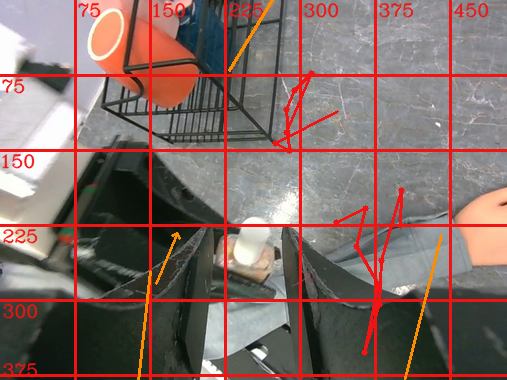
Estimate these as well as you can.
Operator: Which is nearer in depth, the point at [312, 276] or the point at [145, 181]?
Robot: The point at [312, 276] sits closer.
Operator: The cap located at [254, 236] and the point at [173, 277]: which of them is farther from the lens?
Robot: Probably the cap located at [254, 236].
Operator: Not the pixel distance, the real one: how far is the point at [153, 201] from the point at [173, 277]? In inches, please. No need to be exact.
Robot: Approximately 4 inches.
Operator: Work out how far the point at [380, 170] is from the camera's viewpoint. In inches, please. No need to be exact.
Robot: Its depth is about 17 inches.
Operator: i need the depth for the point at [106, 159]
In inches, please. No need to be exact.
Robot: Around 6 inches.
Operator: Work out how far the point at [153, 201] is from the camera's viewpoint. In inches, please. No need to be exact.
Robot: Looks like 7 inches.
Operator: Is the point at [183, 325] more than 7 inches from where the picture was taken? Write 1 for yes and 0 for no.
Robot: 0
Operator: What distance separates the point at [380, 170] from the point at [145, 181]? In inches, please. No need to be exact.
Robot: I get 14 inches.
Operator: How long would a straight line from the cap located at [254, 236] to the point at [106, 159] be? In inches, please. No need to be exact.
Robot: About 3 inches, straight-line.
